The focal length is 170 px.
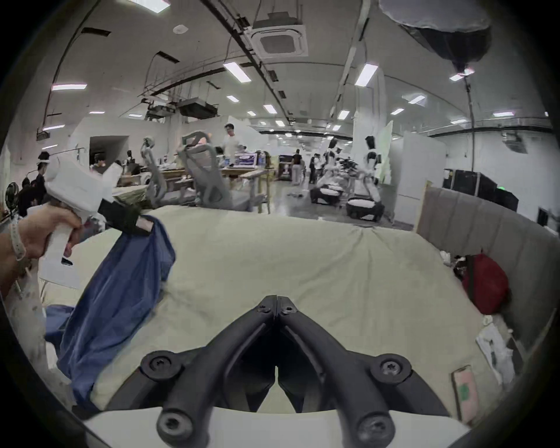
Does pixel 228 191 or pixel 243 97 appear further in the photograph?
pixel 243 97

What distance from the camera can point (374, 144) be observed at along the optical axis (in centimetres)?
248.0

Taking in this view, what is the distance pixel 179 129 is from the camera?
588.0 centimetres

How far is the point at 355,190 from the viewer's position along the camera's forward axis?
11.893 ft

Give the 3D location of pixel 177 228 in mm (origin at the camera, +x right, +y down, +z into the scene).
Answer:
(-540, 23, 767)

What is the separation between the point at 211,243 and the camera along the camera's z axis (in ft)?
2.138

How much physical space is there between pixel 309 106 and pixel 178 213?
7.971 metres

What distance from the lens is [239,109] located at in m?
6.415

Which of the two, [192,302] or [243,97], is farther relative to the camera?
[243,97]

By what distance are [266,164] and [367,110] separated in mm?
5151

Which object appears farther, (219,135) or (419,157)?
(219,135)

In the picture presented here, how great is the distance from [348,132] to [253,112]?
4516mm

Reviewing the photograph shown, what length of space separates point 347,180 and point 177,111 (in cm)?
763.1

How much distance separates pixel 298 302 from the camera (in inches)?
15.37

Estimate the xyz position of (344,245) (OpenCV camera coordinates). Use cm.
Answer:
(29.4, 9.7, 72.0)

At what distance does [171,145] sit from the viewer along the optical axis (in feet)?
19.625

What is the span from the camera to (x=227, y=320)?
1.039ft

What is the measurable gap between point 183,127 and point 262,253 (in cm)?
840.8

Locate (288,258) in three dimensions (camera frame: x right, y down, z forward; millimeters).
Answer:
(29, 124, 592)

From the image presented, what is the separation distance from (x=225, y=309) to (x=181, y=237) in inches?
18.97

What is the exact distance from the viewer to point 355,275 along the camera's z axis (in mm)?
503

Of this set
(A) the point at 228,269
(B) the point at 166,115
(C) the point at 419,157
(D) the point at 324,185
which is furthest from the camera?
(B) the point at 166,115

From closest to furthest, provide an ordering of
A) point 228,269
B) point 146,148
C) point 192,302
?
point 192,302
point 228,269
point 146,148
